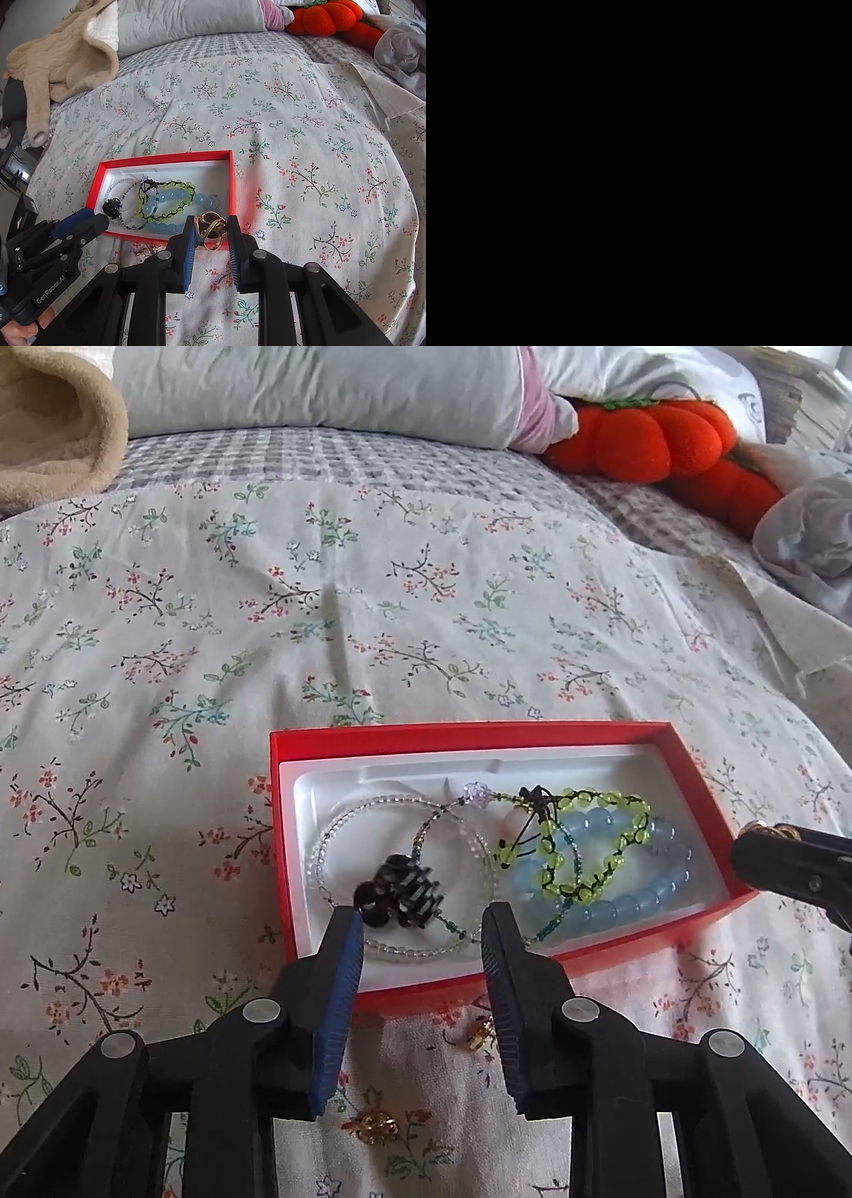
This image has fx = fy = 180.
Estimate depth: the spot at (80, 238). Report lengths in metres. Use a full sentence.
Answer: The distance between the camera and the spot at (80, 238) comes out to 0.11 m.
I'd like the distance from the camera to the spot at (330, 151). Report lengths in metres. Use a full sentence.
Answer: The spot at (330, 151) appears at a camera distance of 0.21 m.
distance from camera to the spot at (239, 201) in metres? Use a full sentence.
Answer: From the viewpoint of this photo, the spot at (239, 201) is 0.20 m away.
Checking: how far is the spot at (268, 36) from my camera right now in metres? Use a full sentence.
Answer: Measured from the camera, the spot at (268, 36) is 0.44 m away.
Tell me the distance from the camera to the spot at (197, 258). Report lengths in metres. Use a full sentence.
Answer: In camera coordinates, the spot at (197, 258) has a depth of 0.18 m.
does the spot at (241, 75) exceed 0.55 m in distance from the camera
(yes/no)
Answer: no
I want to know how far the spot at (224, 221) is from the camera. Report lengths in metres. Use a full sentence.
Answer: The spot at (224, 221) sits 0.12 m from the camera.
